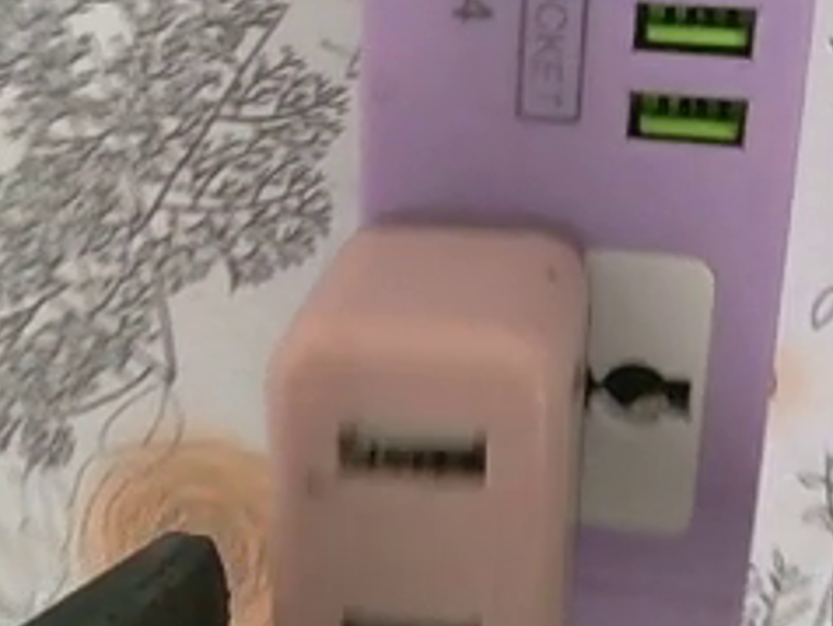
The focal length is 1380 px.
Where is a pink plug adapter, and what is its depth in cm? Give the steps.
Pixel: (428, 375)
Edges: (277, 482), (571, 494)
Size in the image = √((571 − 277)² + (494 − 482)²) = 294 px
Actual size ≈ 2.5 cm
Depth = focal length × actual size / size in the image = 1380 × 2.5 / 294 = 11.7 cm
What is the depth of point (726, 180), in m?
0.148
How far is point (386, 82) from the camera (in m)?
0.150
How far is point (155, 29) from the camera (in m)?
0.186
